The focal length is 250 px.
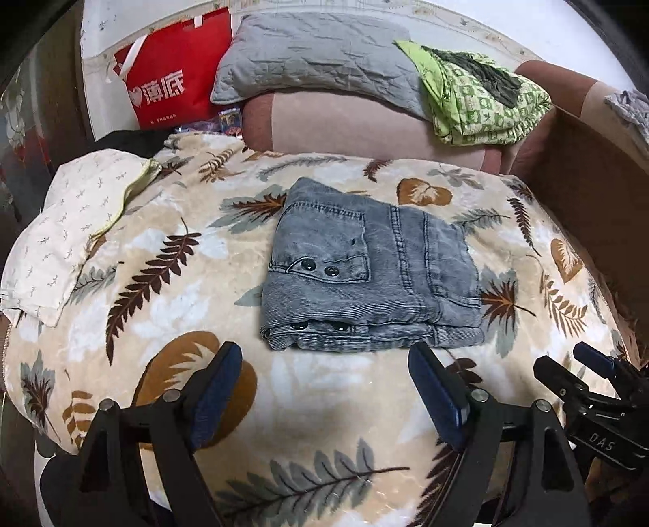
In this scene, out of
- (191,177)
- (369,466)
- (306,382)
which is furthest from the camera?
(191,177)

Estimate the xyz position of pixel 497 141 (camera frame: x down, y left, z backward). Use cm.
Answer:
(-39.9, -50.8, -51.1)

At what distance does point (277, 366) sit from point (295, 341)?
1.15 inches

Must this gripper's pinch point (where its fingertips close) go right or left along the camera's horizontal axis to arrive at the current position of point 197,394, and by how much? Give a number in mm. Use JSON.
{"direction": "left", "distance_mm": 42}

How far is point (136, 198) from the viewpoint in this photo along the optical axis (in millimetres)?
405

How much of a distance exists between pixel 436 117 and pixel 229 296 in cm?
63.3

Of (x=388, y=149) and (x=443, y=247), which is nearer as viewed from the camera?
(x=443, y=247)

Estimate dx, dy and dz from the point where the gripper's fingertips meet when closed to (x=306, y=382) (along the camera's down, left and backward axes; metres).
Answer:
(0.056, 0.014, -0.074)

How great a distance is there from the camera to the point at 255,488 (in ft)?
0.46

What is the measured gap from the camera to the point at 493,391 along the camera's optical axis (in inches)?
7.70

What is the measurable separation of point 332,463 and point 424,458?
0.08 meters

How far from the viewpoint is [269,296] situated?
22.4 cm

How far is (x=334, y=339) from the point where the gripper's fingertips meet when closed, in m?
0.08

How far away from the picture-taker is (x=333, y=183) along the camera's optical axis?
448 millimetres

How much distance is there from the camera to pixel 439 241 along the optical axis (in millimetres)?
281

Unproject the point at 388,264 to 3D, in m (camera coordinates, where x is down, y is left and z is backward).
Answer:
(-0.014, -0.067, -0.248)

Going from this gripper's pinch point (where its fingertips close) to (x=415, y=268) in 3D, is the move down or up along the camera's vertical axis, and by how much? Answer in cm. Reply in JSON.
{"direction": "up", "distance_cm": 4.6}

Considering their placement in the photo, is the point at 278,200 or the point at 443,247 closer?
the point at 443,247

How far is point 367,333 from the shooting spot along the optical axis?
21.2 cm

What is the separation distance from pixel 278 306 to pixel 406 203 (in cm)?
32.3

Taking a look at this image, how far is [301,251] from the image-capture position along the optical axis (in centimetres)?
24.4

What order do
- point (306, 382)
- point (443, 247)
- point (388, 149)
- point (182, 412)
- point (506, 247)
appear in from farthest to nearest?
point (388, 149) > point (506, 247) > point (443, 247) > point (306, 382) > point (182, 412)

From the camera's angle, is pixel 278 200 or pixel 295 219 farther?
pixel 278 200

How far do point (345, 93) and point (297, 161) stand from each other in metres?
0.25

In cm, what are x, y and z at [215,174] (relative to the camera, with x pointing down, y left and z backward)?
(-22.9, 23.4, -47.5)

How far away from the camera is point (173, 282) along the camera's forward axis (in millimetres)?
268

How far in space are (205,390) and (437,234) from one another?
299 millimetres
